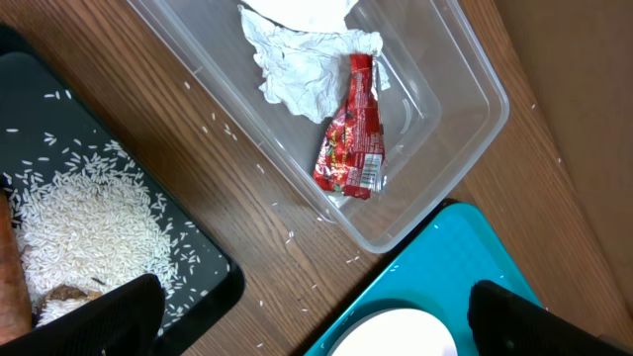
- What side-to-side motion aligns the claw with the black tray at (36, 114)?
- 21.6 cm to the left.
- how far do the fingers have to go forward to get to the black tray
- 17.0 cm.
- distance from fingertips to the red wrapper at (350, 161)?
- 22.7 cm.
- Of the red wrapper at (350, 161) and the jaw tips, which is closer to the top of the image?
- The red wrapper at (350, 161).
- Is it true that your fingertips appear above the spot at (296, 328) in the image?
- Yes.
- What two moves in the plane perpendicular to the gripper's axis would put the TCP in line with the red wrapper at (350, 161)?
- 3.3 cm to the right; 5.1 cm down.
